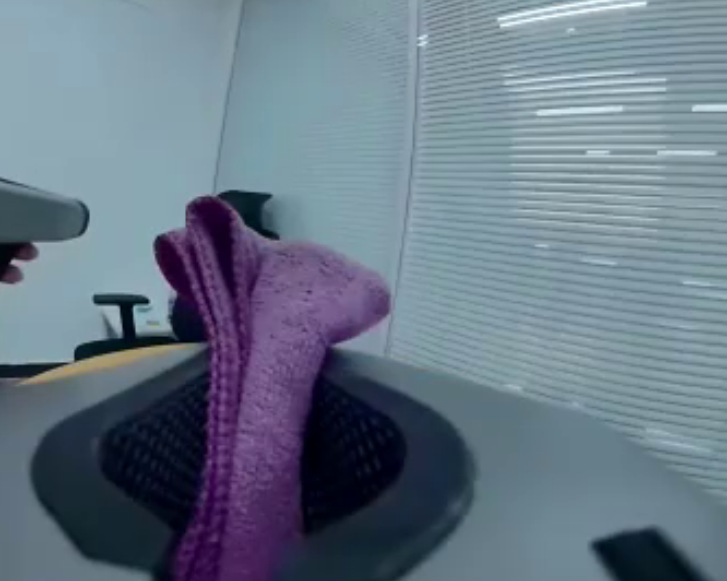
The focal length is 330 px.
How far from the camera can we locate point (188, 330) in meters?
1.332

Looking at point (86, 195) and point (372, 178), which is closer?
point (372, 178)

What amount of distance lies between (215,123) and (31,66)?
1053mm

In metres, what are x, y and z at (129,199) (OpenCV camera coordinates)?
(-1.250, -0.429, 1.437)

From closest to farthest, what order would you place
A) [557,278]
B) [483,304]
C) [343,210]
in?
1. [557,278]
2. [483,304]
3. [343,210]

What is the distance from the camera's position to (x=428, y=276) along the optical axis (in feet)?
3.310

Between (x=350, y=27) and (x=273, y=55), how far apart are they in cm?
47.1

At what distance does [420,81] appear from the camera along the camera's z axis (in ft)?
3.028

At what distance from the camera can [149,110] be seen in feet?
4.412

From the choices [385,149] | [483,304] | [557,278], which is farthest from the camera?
[385,149]

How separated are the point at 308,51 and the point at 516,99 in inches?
35.49

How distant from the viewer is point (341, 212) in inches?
46.08

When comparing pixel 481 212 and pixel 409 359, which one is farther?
pixel 409 359

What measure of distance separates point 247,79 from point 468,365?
5.256 feet

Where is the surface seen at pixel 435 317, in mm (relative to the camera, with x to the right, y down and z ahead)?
(208, 81, 1010)

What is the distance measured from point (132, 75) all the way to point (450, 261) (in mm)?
1791

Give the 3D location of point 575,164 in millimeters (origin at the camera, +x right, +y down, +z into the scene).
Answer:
(535, -267, 748)

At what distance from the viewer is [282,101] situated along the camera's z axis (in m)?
1.270

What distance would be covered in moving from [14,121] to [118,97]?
1.864ft

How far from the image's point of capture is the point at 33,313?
47.92 inches

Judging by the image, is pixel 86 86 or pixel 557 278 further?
pixel 86 86

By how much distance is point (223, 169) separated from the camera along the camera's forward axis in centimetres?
155.5

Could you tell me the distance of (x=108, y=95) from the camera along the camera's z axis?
113.7 centimetres
